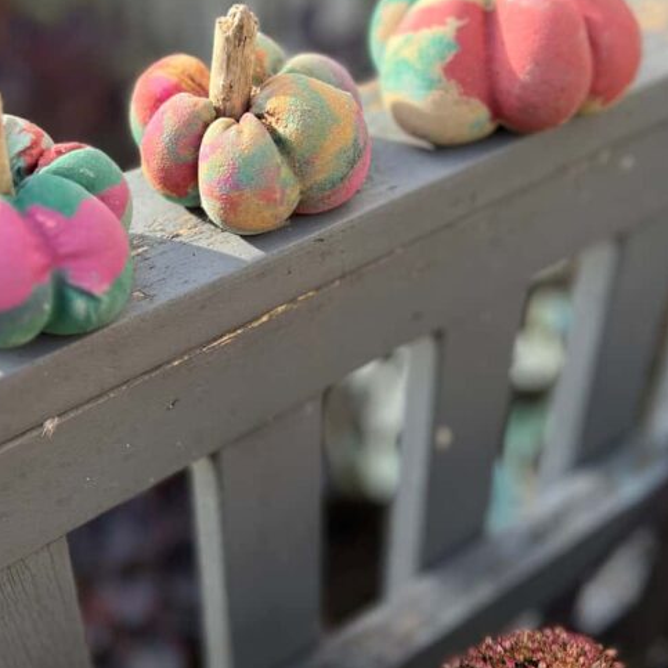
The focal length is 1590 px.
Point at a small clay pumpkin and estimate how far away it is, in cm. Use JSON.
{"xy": [502, 36], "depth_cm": 49.0}
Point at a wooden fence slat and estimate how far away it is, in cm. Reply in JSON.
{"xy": [260, 549], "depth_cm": 56.6}
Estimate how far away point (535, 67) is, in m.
0.488
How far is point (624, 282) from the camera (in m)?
0.654
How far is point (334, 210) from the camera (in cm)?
48.3
